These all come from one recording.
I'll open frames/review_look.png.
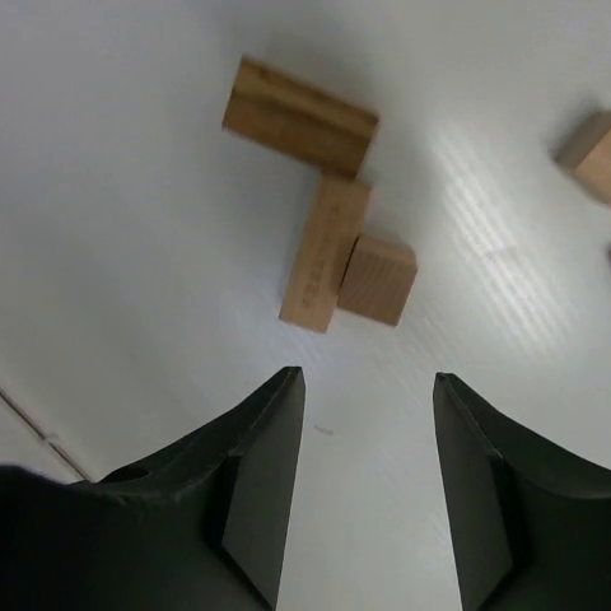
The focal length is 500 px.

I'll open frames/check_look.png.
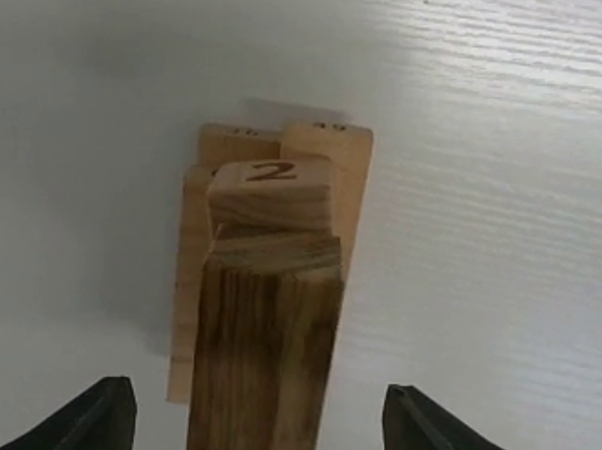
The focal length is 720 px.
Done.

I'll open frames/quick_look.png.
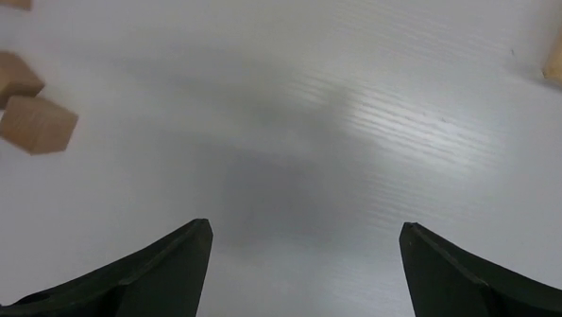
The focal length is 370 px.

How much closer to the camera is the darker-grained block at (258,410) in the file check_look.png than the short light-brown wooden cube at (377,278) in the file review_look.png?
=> 63mm
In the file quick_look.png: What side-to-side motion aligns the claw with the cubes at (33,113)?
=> 178mm left
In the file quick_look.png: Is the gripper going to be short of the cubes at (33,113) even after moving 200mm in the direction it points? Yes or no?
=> No
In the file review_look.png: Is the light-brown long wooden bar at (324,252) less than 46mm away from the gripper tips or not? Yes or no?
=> No
